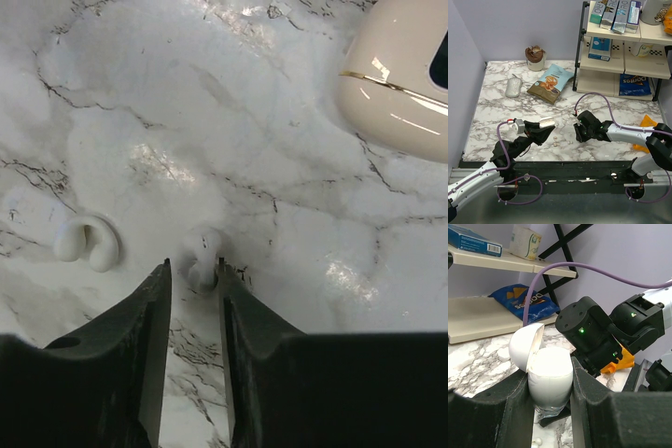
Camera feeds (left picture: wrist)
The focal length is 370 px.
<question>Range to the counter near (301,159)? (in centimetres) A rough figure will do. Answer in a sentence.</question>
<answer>The camera sees the counter near (301,159) at a depth of 14 centimetres.</answer>
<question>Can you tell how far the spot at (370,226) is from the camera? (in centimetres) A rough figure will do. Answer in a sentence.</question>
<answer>The spot at (370,226) lies at roughly 14 centimetres from the camera.</answer>
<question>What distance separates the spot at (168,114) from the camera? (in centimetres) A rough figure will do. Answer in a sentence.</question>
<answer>The picture puts the spot at (168,114) at a depth of 14 centimetres.</answer>
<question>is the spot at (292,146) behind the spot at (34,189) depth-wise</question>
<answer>no</answer>
